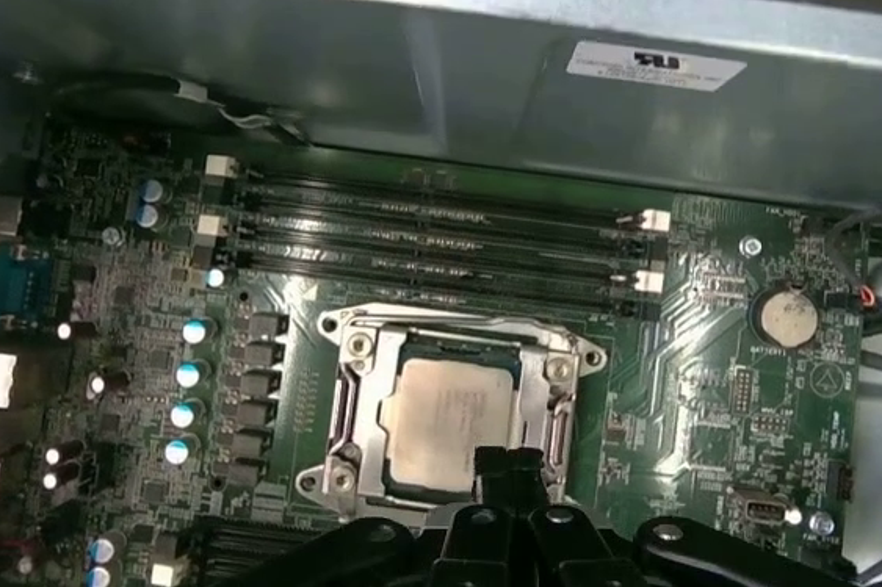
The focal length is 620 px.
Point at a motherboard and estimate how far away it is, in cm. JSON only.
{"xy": [285, 327], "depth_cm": 22.0}
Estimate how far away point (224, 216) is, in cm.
21.0
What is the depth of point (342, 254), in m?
0.221
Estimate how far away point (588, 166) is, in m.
0.214
